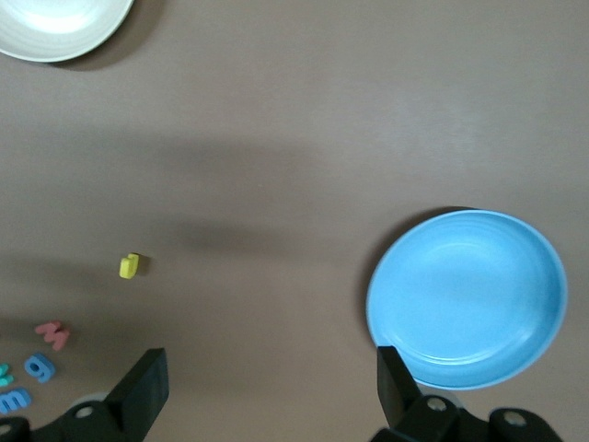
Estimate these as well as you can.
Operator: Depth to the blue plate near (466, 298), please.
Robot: 37.8 centimetres.
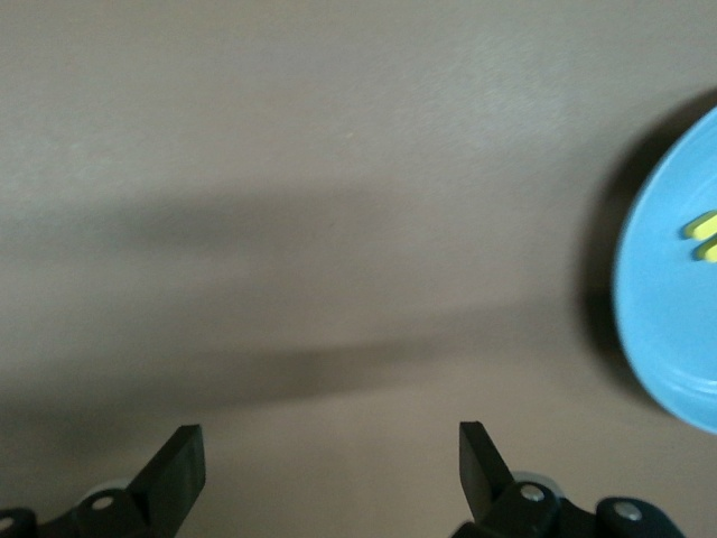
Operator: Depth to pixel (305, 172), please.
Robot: 22.4 centimetres.
